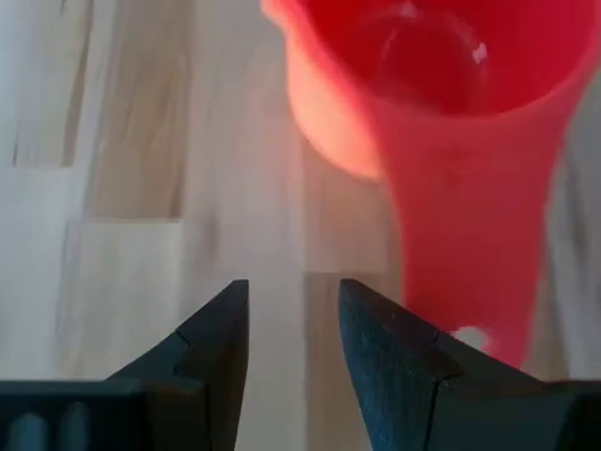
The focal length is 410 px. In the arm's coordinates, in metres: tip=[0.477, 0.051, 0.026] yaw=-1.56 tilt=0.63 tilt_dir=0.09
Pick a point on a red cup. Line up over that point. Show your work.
Red cup: at (438, 83)
Spot straight below the gripper: (297, 310)
Error right in the image ≈ 0.055 m
Error up in the image ≈ 0.082 m
Image right, in the arm's axes = (cos(yaw), sin(yaw)) = (cos(-1.56), sin(-1.56)) = (0.011, -1.000)
Image up, in the arm's axes = (-sin(yaw), cos(yaw)) = (1.000, 0.011)
Move = error right · image right + error up · image up = 0.055 · (0.011, -1.000) + 0.082 · (1.000, 0.011) = (0.083, -0.054) m
Target = tip + move = (0.477, 0.051) + (0.083, -0.054) = (0.560, -0.003) m
Length of the move = √(0.083² + (-0.054)²) = 0.099 m
Lined up before the move (within 0.02 m)? 0.099 ≥ 0.02, so no
